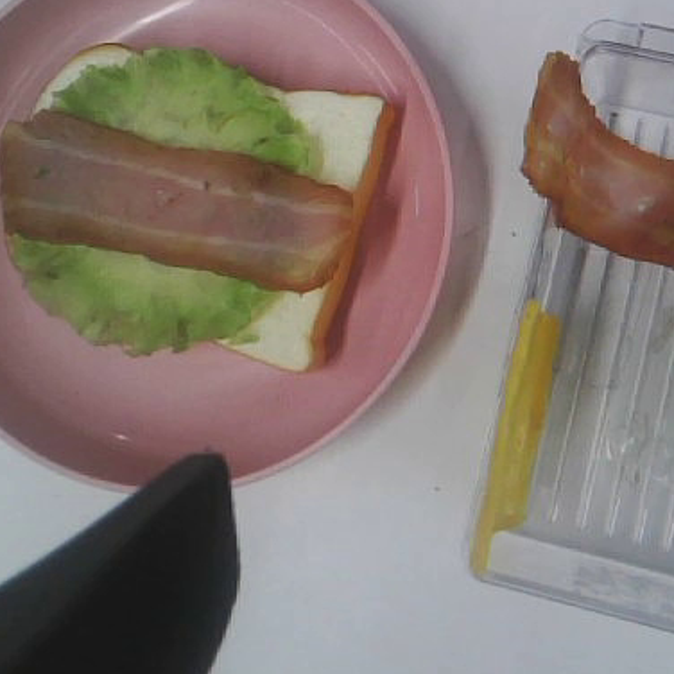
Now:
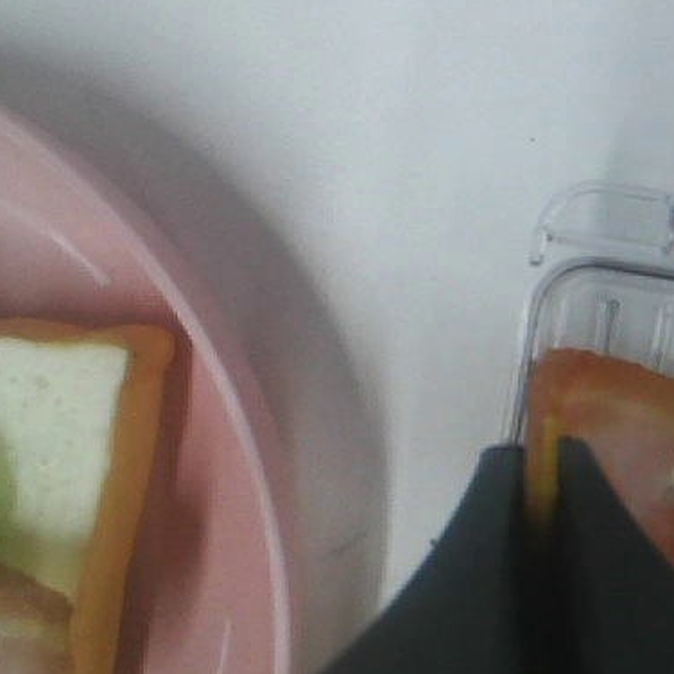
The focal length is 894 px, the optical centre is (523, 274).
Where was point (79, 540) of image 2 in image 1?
[351, 188]
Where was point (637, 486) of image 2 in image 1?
[620, 199]
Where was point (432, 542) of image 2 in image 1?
[512, 233]
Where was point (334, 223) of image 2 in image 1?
[476, 69]
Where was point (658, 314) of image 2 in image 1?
[636, 122]
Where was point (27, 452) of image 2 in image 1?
[332, 143]
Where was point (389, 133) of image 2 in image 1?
[508, 27]
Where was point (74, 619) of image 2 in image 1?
[349, 216]
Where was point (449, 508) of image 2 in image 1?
[522, 220]
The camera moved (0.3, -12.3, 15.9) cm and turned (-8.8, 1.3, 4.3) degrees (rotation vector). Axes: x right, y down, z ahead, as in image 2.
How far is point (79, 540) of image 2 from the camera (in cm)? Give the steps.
Same point in image 1: (351, 188)
Lens distortion: small
Corrected for the turn = (351, 188) rotated by (8.8, -1.3, -4.3) degrees = (314, 60)
Disparity in y = 60 − 540 = -480 px
Pixels from centre = 60 − 274 = -214 px
Depth = (focal length × move down − pixels from centre × move ahead) ÷ disparity = (894 × (-12.3) − (-214) × 15.9) ÷ (-480) = (-10996.2 − (-3402.6)) ÷ (-480) = -7593.6 ÷ (-480) = 15.8 cm
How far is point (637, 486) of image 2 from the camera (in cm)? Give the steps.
Same point in image 1: (620, 199)
Lens distortion: small
Corrected for the turn = (620, 199) rotated by (8.8, -1.3, -4.3) degrees = (590, 52)
Disparity in y = 52 − 486 = -434 px
Pixels from centre = 52 − 274 = -222 px
Depth = (focal length × move down − pixels from centre × move ahead) ÷ disparity = (894 × (-12.3) − (-222) × 15.9) ÷ (-434) = (-10996.2 − (-3529.8)) ÷ (-434) = -7466.4 ÷ (-434) = 17.2 cm
